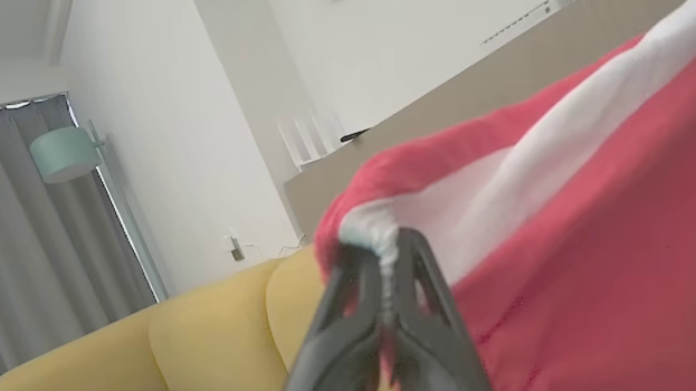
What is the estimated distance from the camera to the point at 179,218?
2605 mm

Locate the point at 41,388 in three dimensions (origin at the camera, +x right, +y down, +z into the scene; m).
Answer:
(-1.236, 0.781, 2.254)

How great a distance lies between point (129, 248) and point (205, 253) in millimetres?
1140

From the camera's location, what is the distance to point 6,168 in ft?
10.415

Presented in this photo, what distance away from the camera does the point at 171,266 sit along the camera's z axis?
292.9 cm

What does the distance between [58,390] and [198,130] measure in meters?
1.219

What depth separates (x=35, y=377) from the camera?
2.274 meters

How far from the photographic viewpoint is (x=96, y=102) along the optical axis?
3009 mm

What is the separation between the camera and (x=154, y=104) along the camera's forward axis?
238.1 centimetres

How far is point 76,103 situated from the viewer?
3323 millimetres

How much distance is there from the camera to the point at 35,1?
2854 mm

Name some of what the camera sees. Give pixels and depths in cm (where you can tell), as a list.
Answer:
- red garment (674, 277)
- pale teal lamp (66, 152): 282.5 cm

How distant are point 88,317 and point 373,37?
2.503m

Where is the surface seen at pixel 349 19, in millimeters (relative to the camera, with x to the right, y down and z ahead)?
(5, -532, 1659)

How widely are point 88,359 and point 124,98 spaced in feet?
3.891
